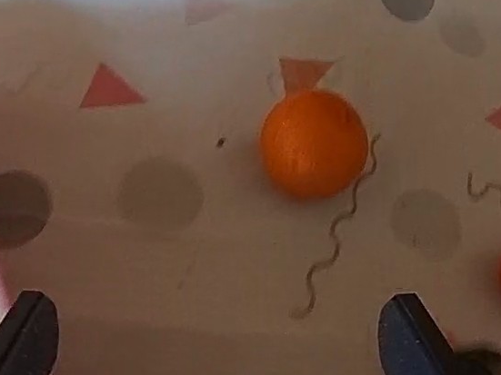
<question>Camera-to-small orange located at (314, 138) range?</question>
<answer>Roughly 18.6cm</answer>
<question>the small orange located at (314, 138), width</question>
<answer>Roughly 3.8cm</answer>
